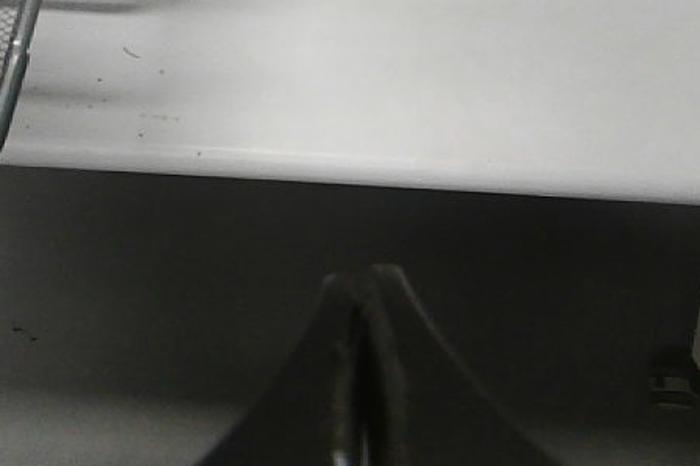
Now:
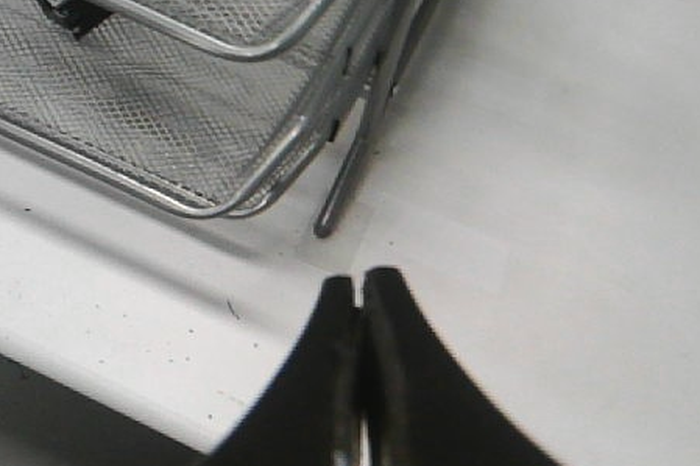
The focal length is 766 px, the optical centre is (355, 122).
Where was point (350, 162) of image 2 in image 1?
out of view
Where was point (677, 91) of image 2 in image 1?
out of view
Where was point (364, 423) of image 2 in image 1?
on the gripper
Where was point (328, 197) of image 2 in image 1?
out of view
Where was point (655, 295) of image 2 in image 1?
out of view
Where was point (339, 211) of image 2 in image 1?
out of view
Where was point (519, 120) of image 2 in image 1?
out of view
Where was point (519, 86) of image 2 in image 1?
out of view
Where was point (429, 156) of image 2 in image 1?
out of view
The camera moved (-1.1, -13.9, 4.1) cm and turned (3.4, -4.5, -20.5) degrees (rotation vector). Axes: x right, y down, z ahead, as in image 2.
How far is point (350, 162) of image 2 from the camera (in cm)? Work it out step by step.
Match in image 1: out of view, so can't triangulate
Depth ≈ 40.7 cm
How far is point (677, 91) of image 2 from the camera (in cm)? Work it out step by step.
Match in image 1: out of view, so can't triangulate
Depth ≈ 46.2 cm
